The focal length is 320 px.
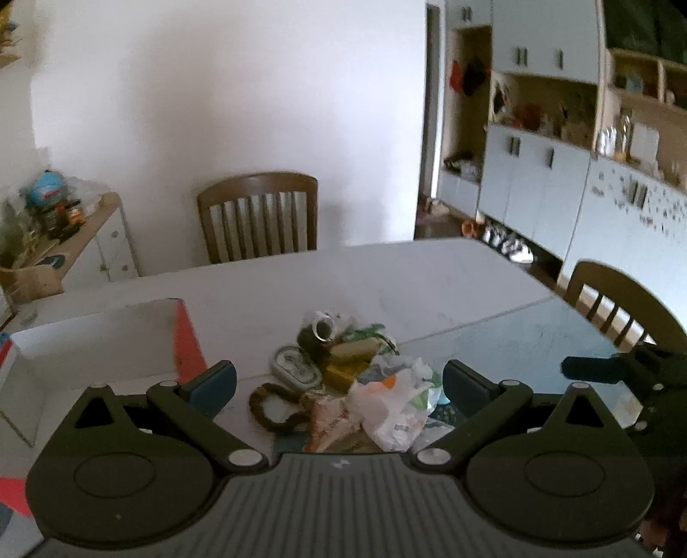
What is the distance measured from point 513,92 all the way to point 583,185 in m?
1.130

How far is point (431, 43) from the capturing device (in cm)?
233.8

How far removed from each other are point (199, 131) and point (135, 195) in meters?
0.342

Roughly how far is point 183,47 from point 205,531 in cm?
125.8

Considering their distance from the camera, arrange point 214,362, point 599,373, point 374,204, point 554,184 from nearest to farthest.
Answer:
point 599,373 → point 214,362 → point 374,204 → point 554,184

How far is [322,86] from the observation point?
1.045m

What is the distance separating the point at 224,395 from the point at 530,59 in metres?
2.607

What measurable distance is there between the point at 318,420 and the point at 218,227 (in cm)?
102.0

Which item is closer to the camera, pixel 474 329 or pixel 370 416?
pixel 370 416

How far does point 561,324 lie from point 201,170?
119.8 cm

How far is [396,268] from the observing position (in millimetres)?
615

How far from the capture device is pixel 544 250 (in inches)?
79.56

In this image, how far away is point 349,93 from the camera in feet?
3.592

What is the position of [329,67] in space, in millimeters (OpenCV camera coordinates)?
(-38, -824, 1012)

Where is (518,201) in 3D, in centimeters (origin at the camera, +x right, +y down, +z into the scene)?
(132.5, -62.2, 207.3)

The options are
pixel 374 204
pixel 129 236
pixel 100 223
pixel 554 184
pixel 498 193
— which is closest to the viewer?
pixel 100 223

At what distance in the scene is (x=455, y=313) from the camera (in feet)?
1.657

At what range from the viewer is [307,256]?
63.4cm

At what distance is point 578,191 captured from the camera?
1.564 metres

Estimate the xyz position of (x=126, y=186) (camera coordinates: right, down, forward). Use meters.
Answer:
(-0.804, -0.374, 0.971)

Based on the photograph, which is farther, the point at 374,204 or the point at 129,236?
the point at 374,204

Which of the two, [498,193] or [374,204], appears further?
[498,193]

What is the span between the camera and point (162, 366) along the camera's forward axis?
1.187 feet
